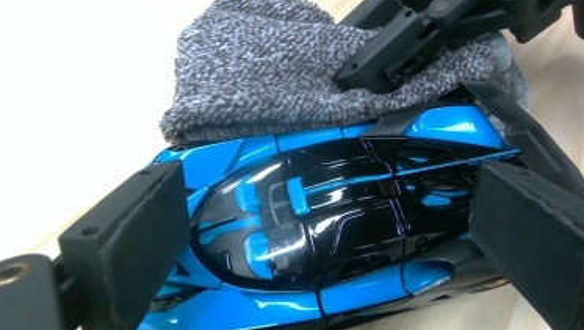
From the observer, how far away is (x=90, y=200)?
12.9 centimetres

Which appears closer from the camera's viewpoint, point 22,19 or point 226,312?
point 226,312

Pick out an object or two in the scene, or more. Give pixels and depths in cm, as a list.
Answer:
- cloth (262, 63): 11.8 cm

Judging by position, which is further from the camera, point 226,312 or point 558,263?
point 226,312

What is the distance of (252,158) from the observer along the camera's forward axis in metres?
0.11

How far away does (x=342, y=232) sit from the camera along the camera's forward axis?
9.0cm

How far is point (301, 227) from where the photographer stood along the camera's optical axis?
91mm

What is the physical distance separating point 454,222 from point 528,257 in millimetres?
29

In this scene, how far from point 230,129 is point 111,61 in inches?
3.99

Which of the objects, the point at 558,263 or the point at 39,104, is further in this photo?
the point at 39,104

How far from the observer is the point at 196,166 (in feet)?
0.36

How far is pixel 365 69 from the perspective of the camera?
12.9 centimetres

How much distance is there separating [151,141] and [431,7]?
122 millimetres

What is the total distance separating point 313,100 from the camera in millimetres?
121

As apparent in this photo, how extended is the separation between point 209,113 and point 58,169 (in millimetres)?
74

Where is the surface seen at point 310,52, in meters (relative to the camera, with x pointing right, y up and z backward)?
(0.007, 0.042, -0.125)

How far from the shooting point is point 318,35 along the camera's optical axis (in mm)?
127

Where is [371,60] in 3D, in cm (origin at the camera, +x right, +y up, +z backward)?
(3.0, 4.0, -12.7)
